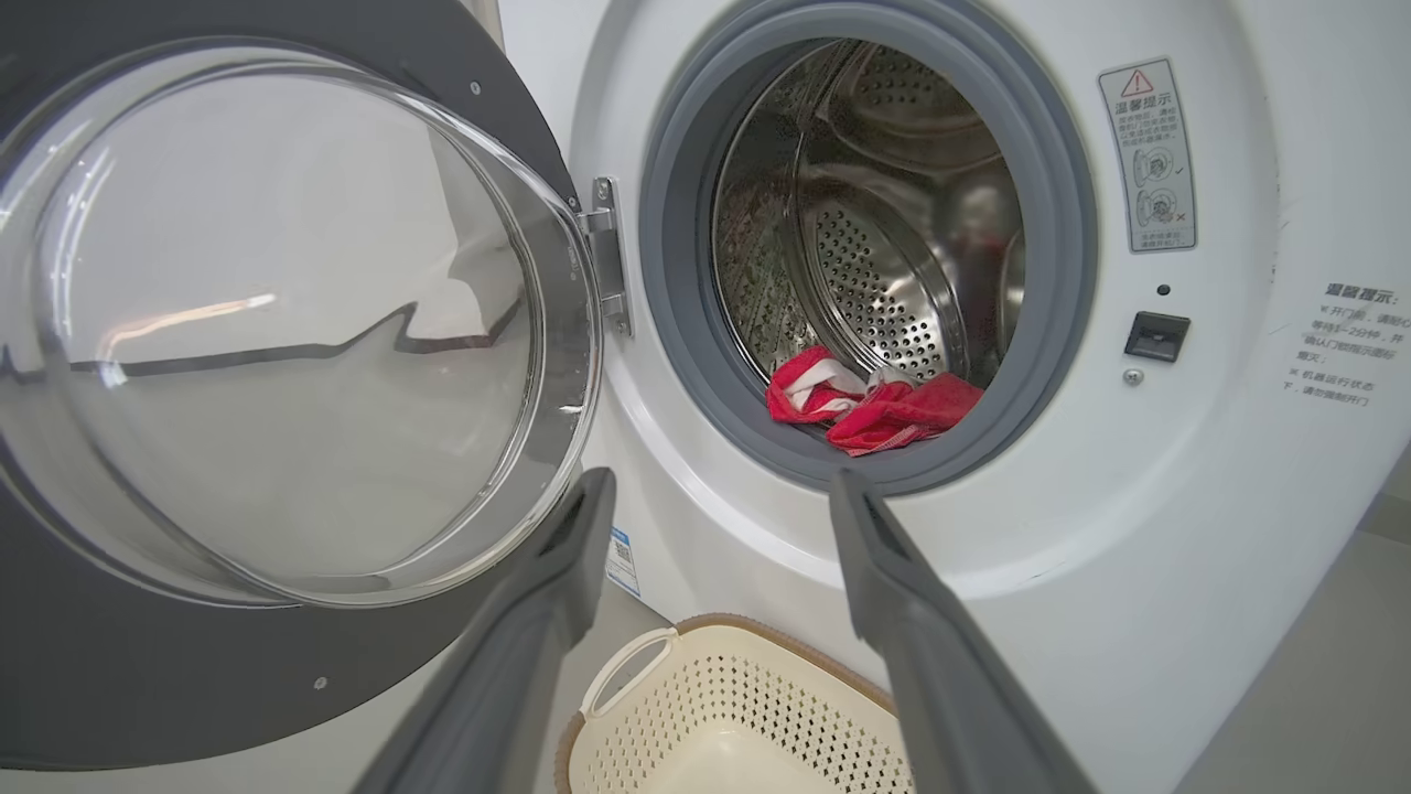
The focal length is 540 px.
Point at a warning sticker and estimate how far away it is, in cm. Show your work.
Position in the image: (1139, 86)
Edges: (1134, 66), (1169, 248)
Apparent span = sqrt((1169 - 1134)**2 + (248 - 66)**2) = 185 px
Actual span ~ 8.2 cm
Distance = focal length * actual span / apparent span = 540 * 8.2 / 185 = 23.9 cm
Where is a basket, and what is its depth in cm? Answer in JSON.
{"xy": [742, 715], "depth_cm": 58.8}
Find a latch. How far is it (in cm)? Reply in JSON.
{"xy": [600, 222], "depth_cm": 47.8}
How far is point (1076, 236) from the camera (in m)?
0.266
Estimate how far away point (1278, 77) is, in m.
0.187
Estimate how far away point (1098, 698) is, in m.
0.338
